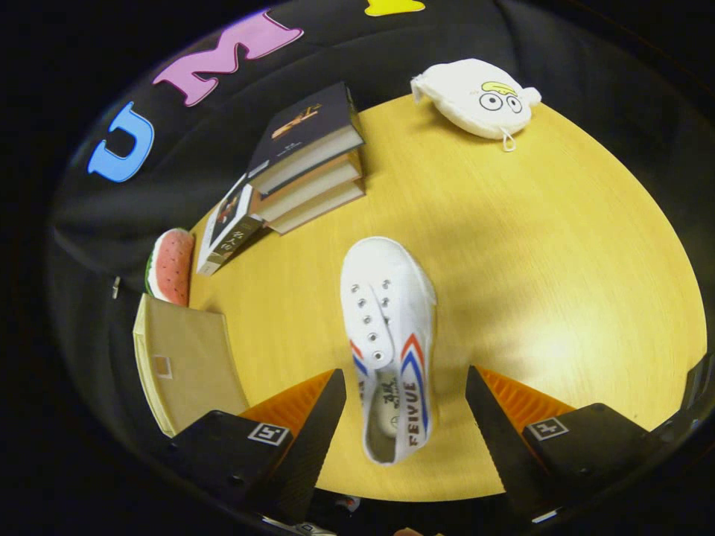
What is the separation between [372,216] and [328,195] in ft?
0.255

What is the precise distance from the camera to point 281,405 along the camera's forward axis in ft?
0.329

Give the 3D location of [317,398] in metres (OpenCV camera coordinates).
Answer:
(-0.024, 0.076, 0.109)

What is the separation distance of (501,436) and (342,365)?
0.225 m

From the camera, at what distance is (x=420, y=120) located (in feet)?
1.221

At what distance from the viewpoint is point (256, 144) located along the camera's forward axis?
0.618 m

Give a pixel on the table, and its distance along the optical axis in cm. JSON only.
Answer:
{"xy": [556, 246], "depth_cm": 18.5}

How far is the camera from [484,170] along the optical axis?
0.859 feet

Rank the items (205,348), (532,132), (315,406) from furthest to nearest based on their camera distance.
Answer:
1. (205,348)
2. (532,132)
3. (315,406)

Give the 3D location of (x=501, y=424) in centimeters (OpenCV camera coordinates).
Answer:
(5.7, 7.8, 7.0)

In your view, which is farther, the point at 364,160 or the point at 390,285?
the point at 364,160

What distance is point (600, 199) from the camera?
164 mm

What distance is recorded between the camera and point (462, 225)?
251mm

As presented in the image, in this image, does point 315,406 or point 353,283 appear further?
point 353,283

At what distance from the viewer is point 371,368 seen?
19.2cm

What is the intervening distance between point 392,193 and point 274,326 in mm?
283

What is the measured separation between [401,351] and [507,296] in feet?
0.385

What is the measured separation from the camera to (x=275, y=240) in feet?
1.390
